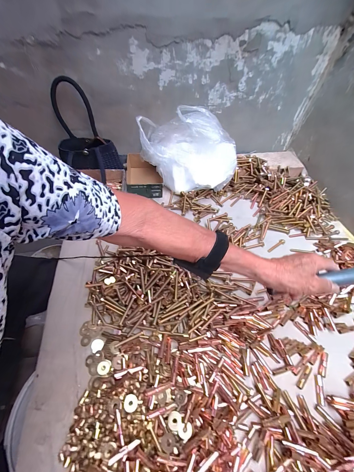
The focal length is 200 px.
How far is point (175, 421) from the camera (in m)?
0.321
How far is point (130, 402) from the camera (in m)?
0.333
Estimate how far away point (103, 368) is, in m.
0.373
